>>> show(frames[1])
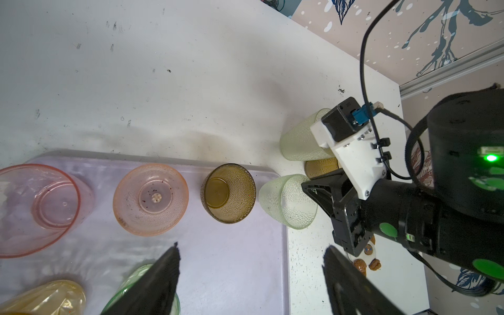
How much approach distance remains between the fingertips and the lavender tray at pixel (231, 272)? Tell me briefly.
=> 11.9 cm forward.
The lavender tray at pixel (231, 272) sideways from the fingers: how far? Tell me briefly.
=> I'd say 2.9 cm to the left.
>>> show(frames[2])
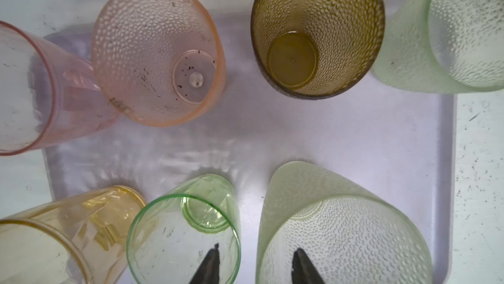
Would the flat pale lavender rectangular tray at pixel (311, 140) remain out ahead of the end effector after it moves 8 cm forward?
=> yes
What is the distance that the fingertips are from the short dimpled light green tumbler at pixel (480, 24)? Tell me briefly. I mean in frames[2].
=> I estimate 21.1 cm.
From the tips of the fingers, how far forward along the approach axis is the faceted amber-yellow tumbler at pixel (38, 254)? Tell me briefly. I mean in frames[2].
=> Roughly 4.9 cm ahead of the tips.
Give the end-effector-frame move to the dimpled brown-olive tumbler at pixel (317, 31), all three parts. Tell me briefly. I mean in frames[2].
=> About 5.3 cm to the right, 8.8 cm up and 12.2 cm forward.
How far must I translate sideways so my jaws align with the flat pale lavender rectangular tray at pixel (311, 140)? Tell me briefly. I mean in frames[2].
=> About 5.7 cm to the right, I think.
